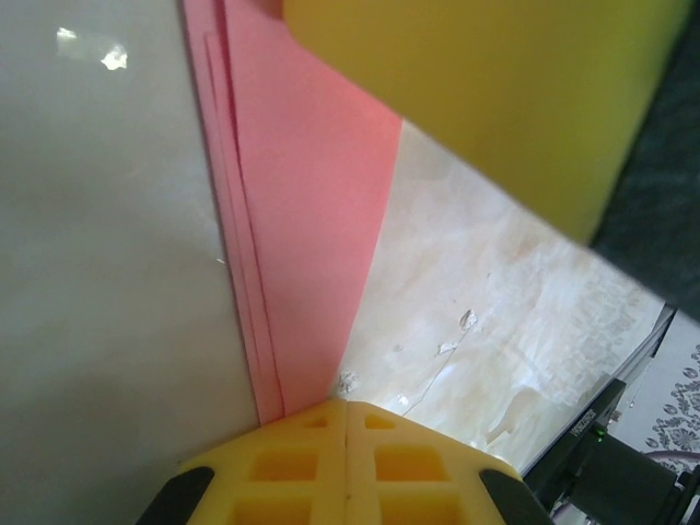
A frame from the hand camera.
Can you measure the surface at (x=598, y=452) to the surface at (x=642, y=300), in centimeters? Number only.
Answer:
12.1
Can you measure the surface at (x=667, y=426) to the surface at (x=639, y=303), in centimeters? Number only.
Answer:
37.0
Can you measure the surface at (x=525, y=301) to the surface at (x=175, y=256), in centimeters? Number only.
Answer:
13.0
